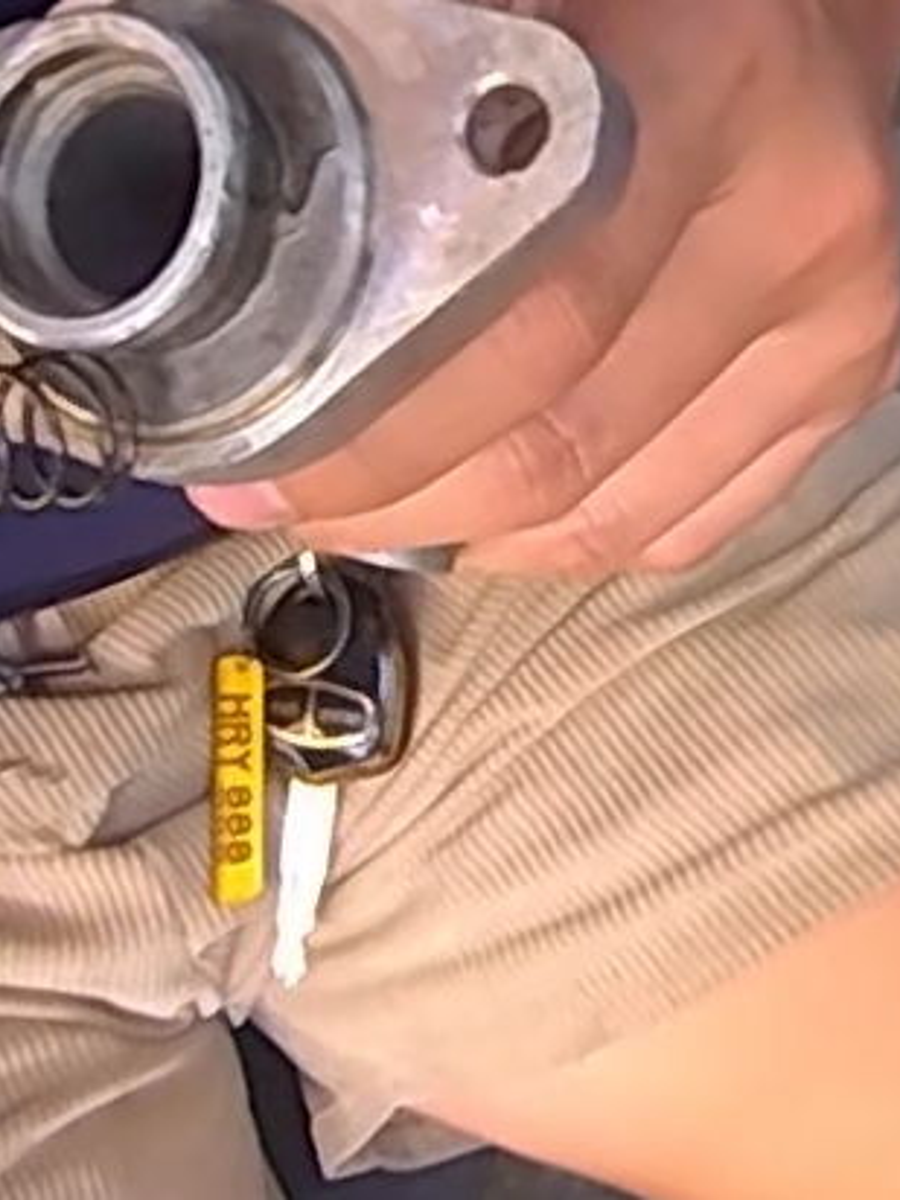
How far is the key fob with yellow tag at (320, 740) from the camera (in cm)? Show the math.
Edge pixels: (244, 603), (307, 964)
True size ≈ 7.8 cm
Apparent size = √((307 − 244)² + (964 − 603)²) = 366 px
Focal length ≈ 1800 px
Distance from the camera = focal length × true size ÷ apparent size = 1800 × 7.8 ÷ 366 = 38.4 cm
